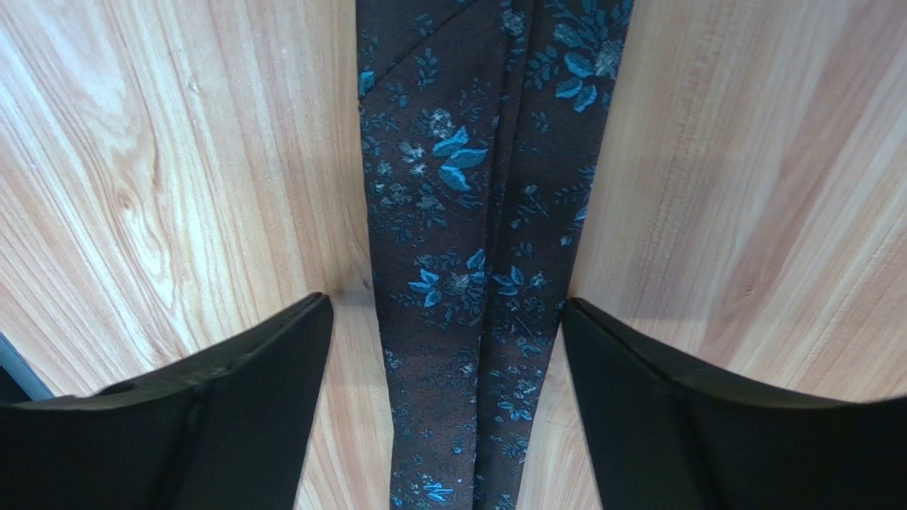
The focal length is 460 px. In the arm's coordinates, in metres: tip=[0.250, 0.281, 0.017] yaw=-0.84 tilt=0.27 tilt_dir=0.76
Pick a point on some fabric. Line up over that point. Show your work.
Fabric: at (489, 71)
Where the gripper would land: (445, 306)
Offset right in the picture ≈ 0.011 m
Offset up in the picture ≈ 0.075 m
Picture right, in the arm's axes = (cos(yaw), sin(yaw)) = (cos(-0.84), sin(-0.84)) = (0.667, -0.745)
Picture up, in the arm's axes = (-sin(yaw), cos(yaw)) = (0.745, 0.667)
Move = offset right × picture right + offset up × picture up = 0.011 × (0.667, -0.745) + 0.075 × (0.745, 0.667) = (0.063, 0.042) m
Goal = tip + move = (0.250, 0.281) + (0.063, 0.042) = (0.313, 0.323) m
Length of the move = √(0.063² + 0.042²) = 0.076 m
Already lined up (within 0.02 m)? 0.076 ≥ 0.02, so no
